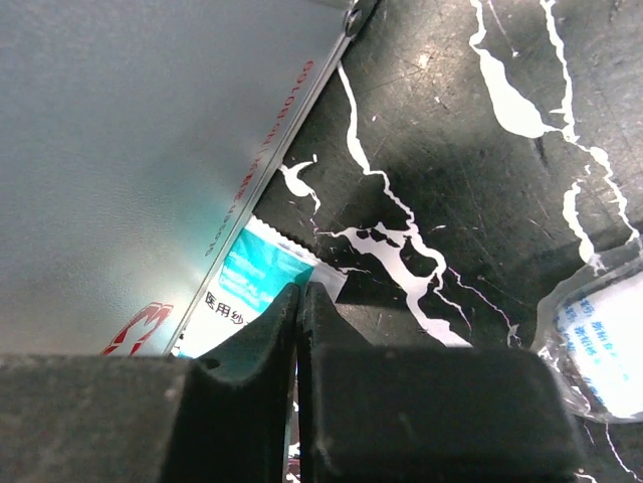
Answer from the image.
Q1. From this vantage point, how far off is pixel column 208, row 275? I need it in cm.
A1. 15.8 centimetres.

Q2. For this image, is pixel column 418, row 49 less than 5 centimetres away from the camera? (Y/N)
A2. N.

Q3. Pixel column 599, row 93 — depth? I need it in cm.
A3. 9.4 centimetres.

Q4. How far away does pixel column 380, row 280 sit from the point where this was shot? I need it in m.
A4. 0.139 metres.

